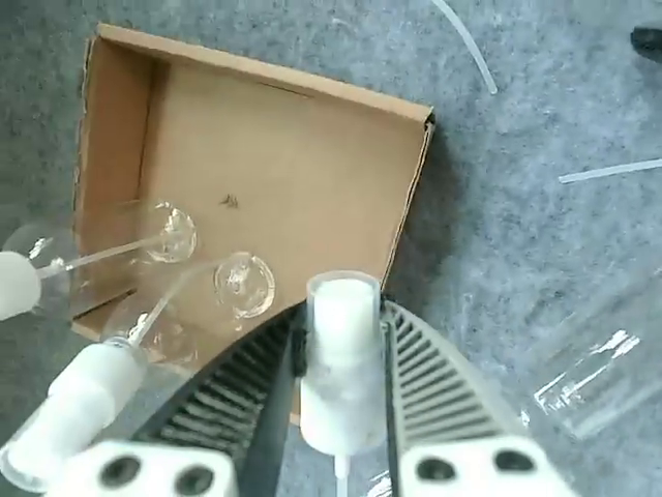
**What's the depth to the spray-topped bottle at <343, 377>, in mm?**
Roughly 123 millimetres.

**Depth of the surface at <342, 408> from the viewer, in mm?**
Roughly 126 millimetres.

**Say whether the surface at <379, 142> sits closer to the lens than the surface at <151, 195> does.**
Yes.

**Judging by depth only, is the cardboard box at <259, 135> nearer to the viewer than the surface at <584, 199>?**
No.

**what is distance of the surface at <241, 166> to the camera
I need it in mm.**
Roughly 245 millimetres.

**distance camera the surface at <595, 239>
I need it in mm.**
Roughly 209 millimetres.

**distance from camera to the surface at <159, 89>, in mm?**
Roughly 247 millimetres.

